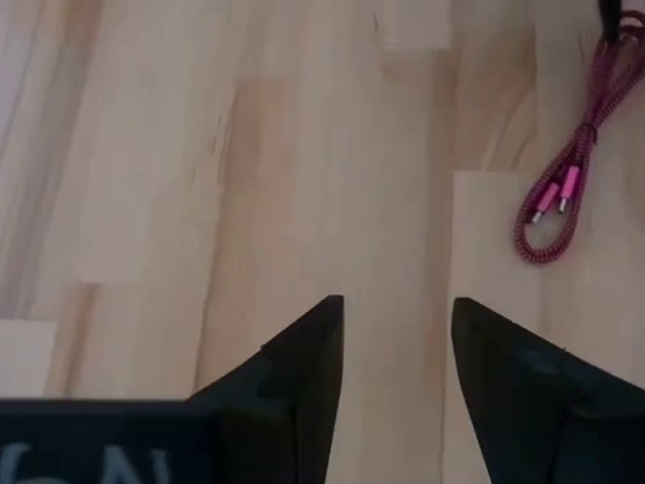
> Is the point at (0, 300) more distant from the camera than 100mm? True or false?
True
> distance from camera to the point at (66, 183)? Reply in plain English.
The distance between the lens and the point at (66, 183) is 29.6cm.
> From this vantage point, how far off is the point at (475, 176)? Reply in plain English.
From the viewpoint of this photo, the point at (475, 176) is 24.5cm away.
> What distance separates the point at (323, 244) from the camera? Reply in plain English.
The z-distance from the camera to the point at (323, 244) is 25.4cm.
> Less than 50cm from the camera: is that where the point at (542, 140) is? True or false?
True
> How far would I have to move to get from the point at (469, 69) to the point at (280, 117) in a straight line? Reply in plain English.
The point at (280, 117) lies at a distance from the point at (469, 69) of about 12.1cm.
